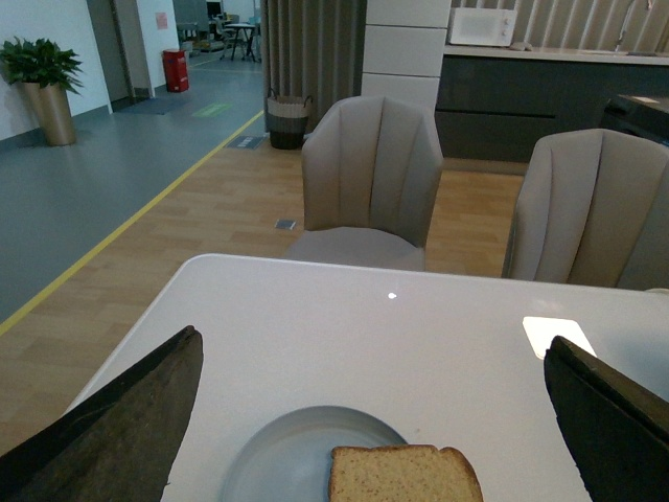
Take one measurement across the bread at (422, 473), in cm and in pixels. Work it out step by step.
True span ≈ 13.7 cm
Endpoints: (330, 473), (474, 473)
Span in pixels = 474 − 330 = 144 px
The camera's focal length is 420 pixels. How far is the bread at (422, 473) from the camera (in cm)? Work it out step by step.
Distance = focal length × true span / span in pixels = 420 × 13.7 / 144 = 40.0 cm
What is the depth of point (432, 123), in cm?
110.1
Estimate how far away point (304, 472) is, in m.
0.423
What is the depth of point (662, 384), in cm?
54.1
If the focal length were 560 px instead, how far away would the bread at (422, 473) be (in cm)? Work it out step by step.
Distance = focal length × true span / span in pixels = 560 × 13.7 / 144 = 53.3 cm
